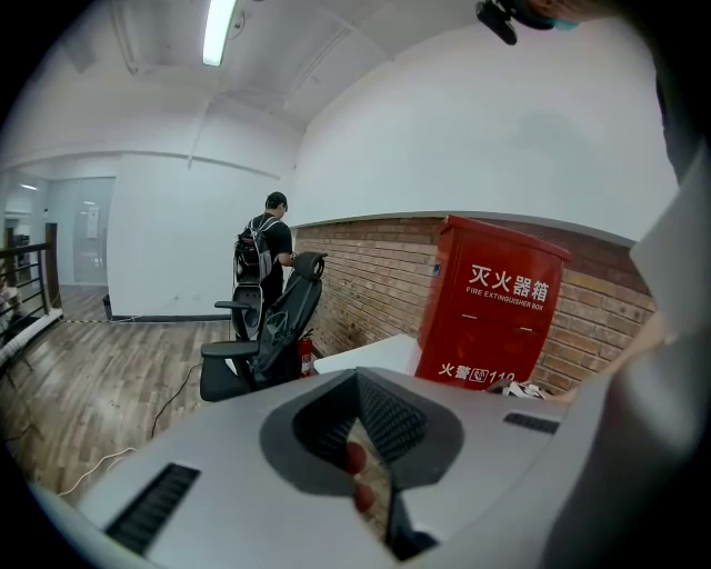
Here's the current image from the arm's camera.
Query: Please determine whether the point at (369,132) is closer to the camera than the point at (473,320).
Result: Nope.
Query: In the actual world, the point at (287,180) is how far from the point at (238,350)? No need to be exact.
Result: Approx. 2.50 meters.
Query: how far away is the point at (236,320) from the camera in this shot
No need to be exact.
Result: Approx. 1.02 meters.
Query: Check whether the distance from the camera to the point at (287,180) is below 1 meter.
Result: Nope.
Query: Using depth, how far is the point at (473,320) from the point at (251,311)? No need to be exact.
Result: Approx. 1.24 meters.
Query: the point at (251,311) or the point at (309,150) nearer to camera
Result: The point at (251,311).
Query: So how far away from us is the point at (238,350) in this picture? No need to be exact.
Result: Approx. 0.58 meters.
Query: How far are the point at (369,132) and the point at (309,150) from each other? No need to be exact.
Result: Approx. 1.27 meters.
